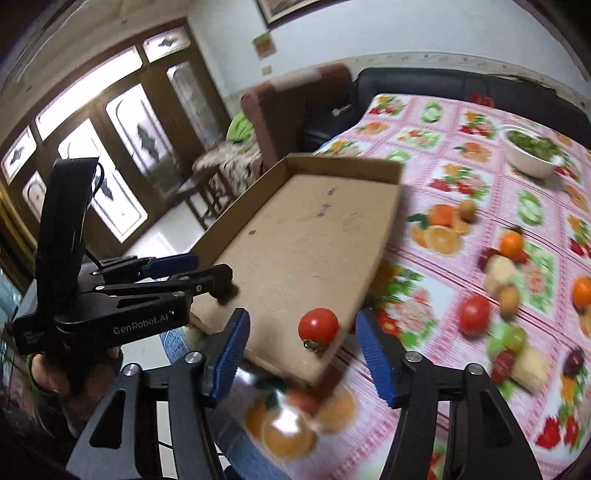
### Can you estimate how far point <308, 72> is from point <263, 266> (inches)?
That's roughly 63.0 in.

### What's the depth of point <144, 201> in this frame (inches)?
It's roughly 94.0 in from the lens.

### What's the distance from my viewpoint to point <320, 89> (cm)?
It's 130.0 cm away.

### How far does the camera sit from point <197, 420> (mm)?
Maybe 46 mm.

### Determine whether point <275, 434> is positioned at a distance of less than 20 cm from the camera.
Yes

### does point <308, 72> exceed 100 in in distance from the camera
No

